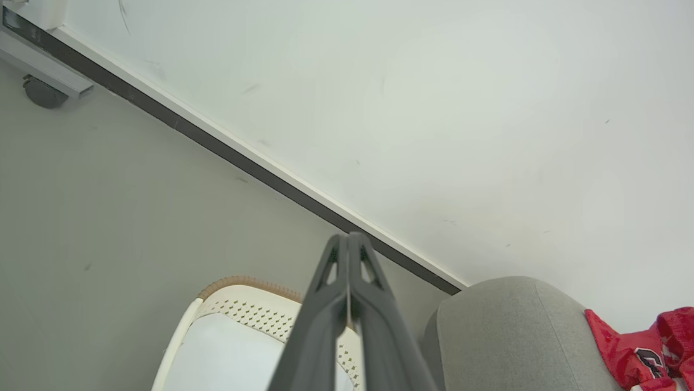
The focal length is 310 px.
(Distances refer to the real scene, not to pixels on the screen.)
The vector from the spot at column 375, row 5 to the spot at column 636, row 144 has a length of 62 centimetres.
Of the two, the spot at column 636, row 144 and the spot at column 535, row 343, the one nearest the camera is the spot at column 535, row 343.
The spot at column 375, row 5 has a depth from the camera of 56 centimetres.
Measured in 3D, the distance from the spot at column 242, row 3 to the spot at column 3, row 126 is 46 centimetres.
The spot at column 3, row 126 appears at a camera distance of 49 centimetres.
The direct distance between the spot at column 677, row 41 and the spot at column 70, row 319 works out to 107 centimetres.
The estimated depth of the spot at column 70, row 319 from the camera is 38 centimetres.
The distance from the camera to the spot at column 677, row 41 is 54 centimetres.
